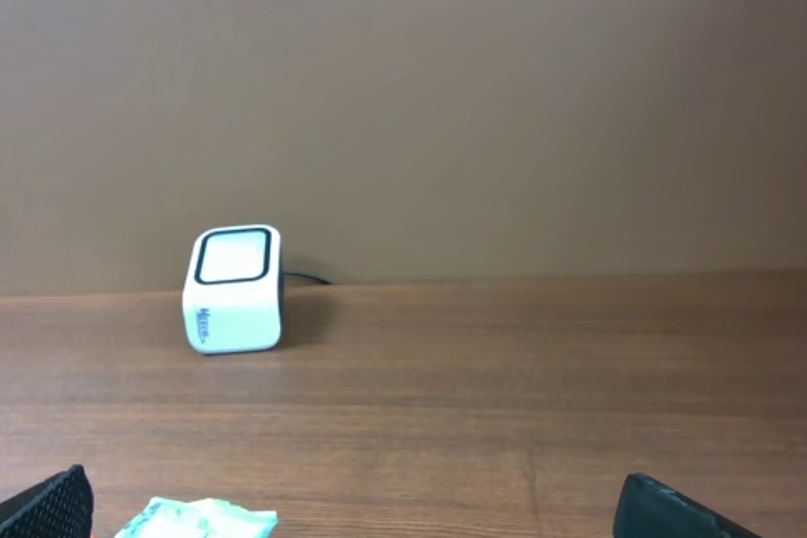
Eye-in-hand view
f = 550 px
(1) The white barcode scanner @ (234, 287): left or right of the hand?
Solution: left
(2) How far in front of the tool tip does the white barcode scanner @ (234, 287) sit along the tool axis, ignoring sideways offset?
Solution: 39.3 centimetres
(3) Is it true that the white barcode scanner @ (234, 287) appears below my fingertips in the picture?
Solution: no
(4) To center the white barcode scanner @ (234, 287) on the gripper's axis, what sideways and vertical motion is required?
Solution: 11.4 centimetres to the left, 12.9 centimetres down
